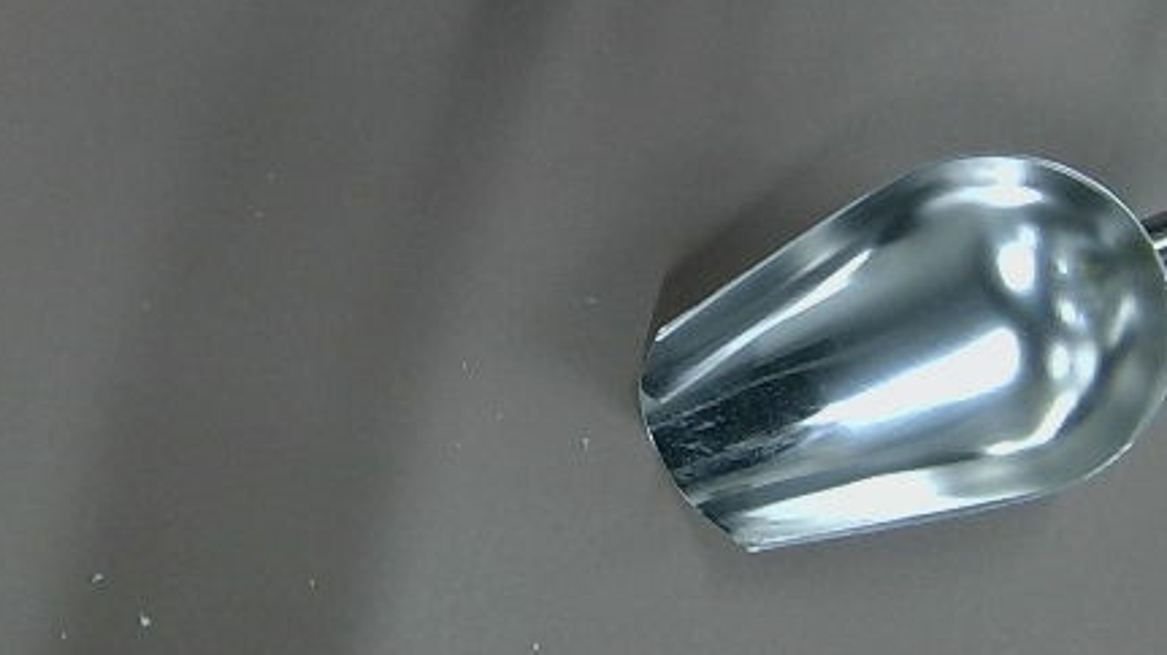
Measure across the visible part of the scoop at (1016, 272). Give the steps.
Real size ≈ 9.8 cm
Endpoints: (993, 156), (1060, 488)
Size in the image = √((1060 − 993)² + (488 − 156)²) = 339 px
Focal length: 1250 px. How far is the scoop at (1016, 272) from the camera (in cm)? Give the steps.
Depth = focal length × real size ÷ size in the image = 1250 × 9.8 ÷ 339 = 36.1 cm
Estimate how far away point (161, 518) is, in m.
0.38
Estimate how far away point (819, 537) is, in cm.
37.2
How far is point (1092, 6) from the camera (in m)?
0.39
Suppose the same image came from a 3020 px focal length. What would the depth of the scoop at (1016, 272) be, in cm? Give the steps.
Depth = focal length × real size ÷ size in the image = 3020 × 9.8 ÷ 339 = 87.3 cm
